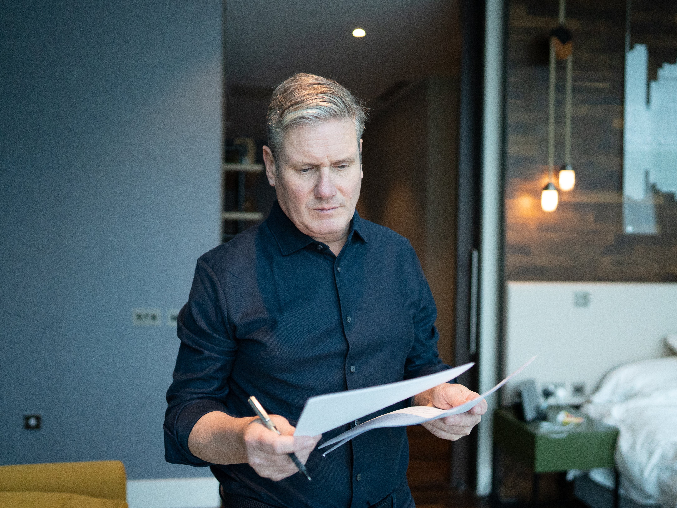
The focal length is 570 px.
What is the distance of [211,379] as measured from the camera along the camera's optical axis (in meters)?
1.01

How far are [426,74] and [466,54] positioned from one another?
174 cm

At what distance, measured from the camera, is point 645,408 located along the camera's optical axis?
2630 mm

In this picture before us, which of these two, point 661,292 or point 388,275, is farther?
point 661,292

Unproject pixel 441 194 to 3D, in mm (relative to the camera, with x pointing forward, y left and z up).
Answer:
(5096, -924, 528)

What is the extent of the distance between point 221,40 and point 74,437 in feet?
7.51

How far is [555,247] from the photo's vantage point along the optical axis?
10.2 ft

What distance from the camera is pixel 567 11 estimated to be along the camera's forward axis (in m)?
3.09

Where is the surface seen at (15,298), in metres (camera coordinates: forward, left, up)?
(3.06, 1.70, -0.23)

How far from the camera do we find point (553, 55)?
10.1 ft

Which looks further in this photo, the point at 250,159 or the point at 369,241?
the point at 250,159

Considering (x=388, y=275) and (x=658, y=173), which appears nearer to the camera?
(x=388, y=275)

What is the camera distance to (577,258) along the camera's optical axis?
3130 millimetres

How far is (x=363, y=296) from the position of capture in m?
1.09

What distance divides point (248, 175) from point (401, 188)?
1.61 m

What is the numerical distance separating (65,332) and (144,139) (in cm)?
111

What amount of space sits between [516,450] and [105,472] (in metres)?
1.87

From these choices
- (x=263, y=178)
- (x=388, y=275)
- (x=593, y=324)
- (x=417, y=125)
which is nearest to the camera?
(x=388, y=275)

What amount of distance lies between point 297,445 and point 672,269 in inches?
123

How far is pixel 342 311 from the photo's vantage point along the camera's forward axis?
1.05 meters

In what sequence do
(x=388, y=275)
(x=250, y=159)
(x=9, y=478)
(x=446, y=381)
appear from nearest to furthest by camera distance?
(x=446, y=381) < (x=388, y=275) < (x=9, y=478) < (x=250, y=159)

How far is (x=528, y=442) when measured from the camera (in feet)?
8.81

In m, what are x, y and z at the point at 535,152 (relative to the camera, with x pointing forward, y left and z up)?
(3.11, -1.08, 0.56)
